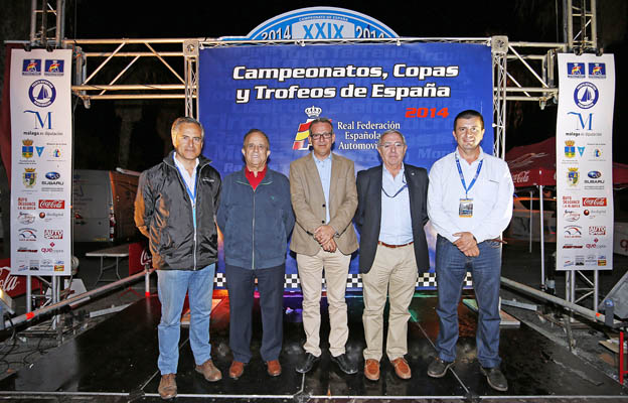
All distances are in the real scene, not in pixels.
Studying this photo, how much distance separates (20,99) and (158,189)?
3.19 metres

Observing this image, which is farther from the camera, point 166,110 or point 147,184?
point 166,110

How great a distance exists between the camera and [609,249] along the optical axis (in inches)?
189

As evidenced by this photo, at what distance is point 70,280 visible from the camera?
16.5 ft

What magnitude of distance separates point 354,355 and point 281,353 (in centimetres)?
72

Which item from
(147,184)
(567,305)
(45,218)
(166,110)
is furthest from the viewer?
(166,110)

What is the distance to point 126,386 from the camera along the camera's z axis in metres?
3.10

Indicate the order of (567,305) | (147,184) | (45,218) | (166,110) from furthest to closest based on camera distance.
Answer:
(166,110) → (45,218) → (567,305) → (147,184)

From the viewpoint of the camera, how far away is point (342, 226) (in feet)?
10.2

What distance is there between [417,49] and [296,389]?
4201mm

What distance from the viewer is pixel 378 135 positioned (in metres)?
4.84

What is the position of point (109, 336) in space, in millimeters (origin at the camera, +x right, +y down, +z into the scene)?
(-2312, 1517, 4211)

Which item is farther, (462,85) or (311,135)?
(462,85)

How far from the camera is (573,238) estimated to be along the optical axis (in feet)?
15.7

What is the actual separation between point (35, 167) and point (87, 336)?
7.19 feet

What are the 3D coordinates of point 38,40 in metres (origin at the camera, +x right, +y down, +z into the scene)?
(-3.51, -2.05, 4.75)

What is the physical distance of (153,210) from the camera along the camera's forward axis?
300 cm

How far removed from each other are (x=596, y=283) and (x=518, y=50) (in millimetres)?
6252

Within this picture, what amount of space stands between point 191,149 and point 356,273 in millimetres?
2827

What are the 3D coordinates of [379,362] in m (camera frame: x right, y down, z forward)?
(0.59, 1.43, 3.33)

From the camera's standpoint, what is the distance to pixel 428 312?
16.1 feet

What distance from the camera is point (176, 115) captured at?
47.7 ft
